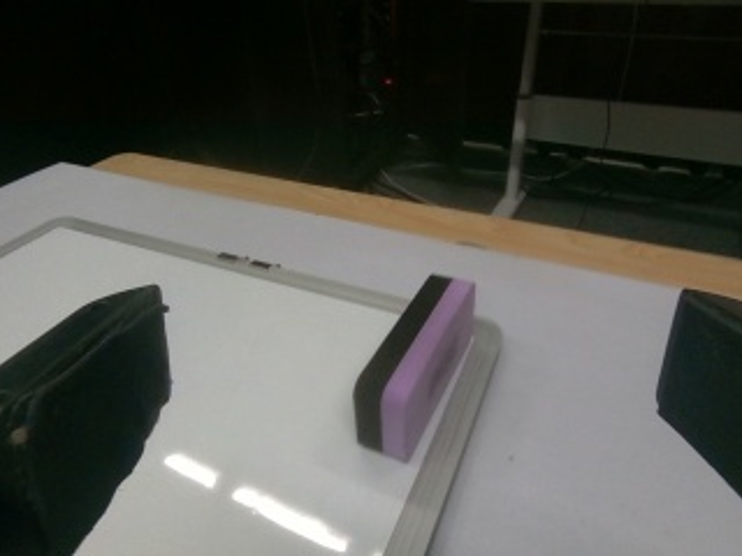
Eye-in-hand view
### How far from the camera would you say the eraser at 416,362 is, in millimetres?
Depth: 250 millimetres.

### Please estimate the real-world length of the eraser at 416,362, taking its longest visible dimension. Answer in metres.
Estimated 0.110 metres.

